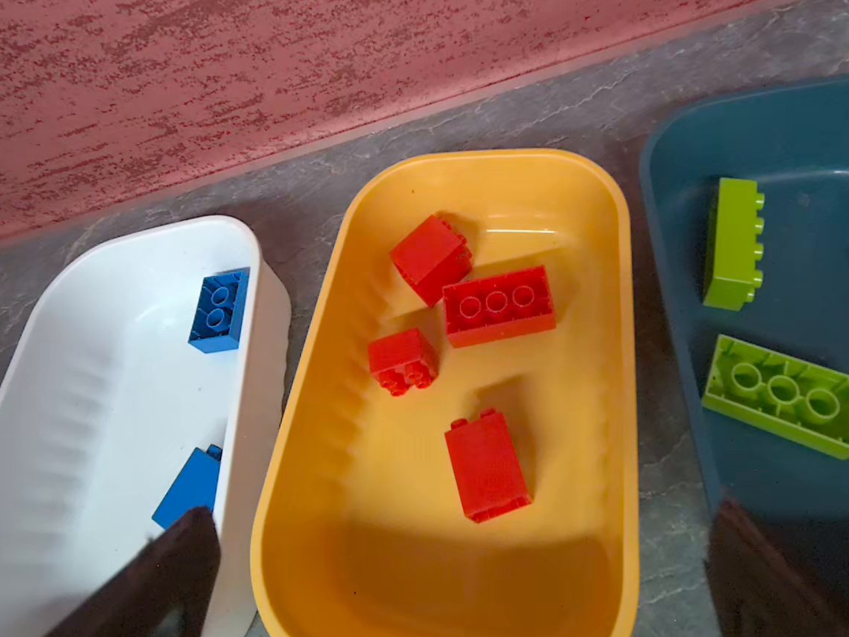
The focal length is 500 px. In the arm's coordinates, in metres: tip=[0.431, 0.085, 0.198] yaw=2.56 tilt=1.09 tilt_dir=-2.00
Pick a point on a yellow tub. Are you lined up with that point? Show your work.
Yellow tub: pixel (431, 609)
Going straight down, the gripper lands at: (553, 585)
Gap right in the picture ≈ -0.059 m
Gap up in the picture ≈ -0.008 m
Picture right, in the arm's axes = (cos(yaw), sin(yaw)) = (cos(2.56), sin(2.56)) = (-0.836, 0.549)
Picture up, in the arm's axes = (-sin(yaw), cos(yaw)) = (-0.549, -0.836)
Move = gap right × picture right + gap up × picture up = -0.059 × (-0.836, 0.549) + (-0.008) × (-0.549, -0.836) = (0.054, -0.026) m
Goal = tip + move = (0.431, 0.085) + (0.054, -0.026) = (0.485, 0.059) m
Length of the move = √(0.054² + (-0.026)²) = 0.060 m
Lined up (within 0.02 m)? 0.060 ≥ 0.02, so no
